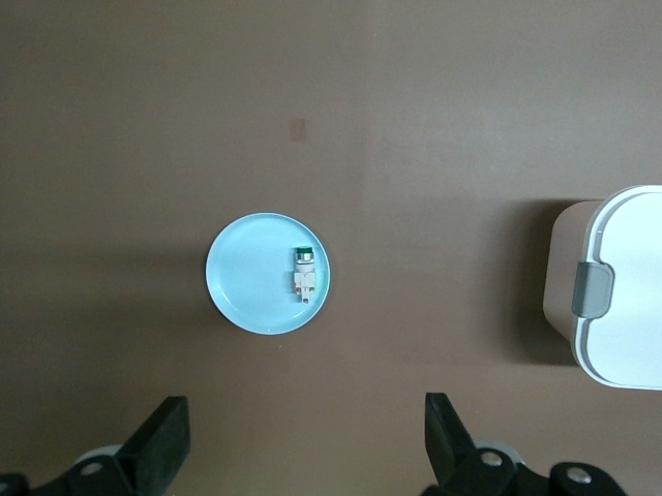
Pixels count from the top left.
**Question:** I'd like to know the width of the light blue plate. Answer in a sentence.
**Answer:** The true width of the light blue plate is 7.3 inches.

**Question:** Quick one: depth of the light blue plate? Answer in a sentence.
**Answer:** The light blue plate has a depth from the camera of 23.8 inches.

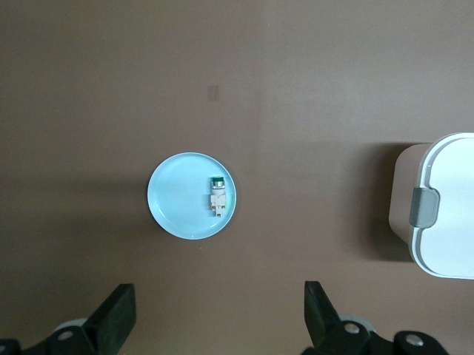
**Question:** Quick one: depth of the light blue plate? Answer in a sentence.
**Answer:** The light blue plate has a depth from the camera of 23.9 inches.

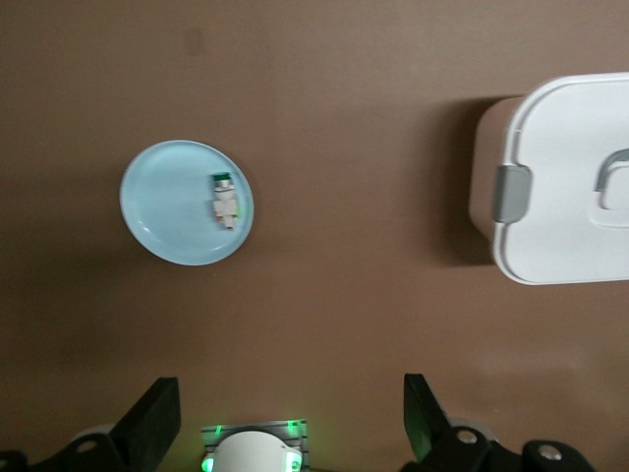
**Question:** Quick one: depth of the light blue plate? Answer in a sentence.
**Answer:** The light blue plate has a depth from the camera of 21.5 inches.

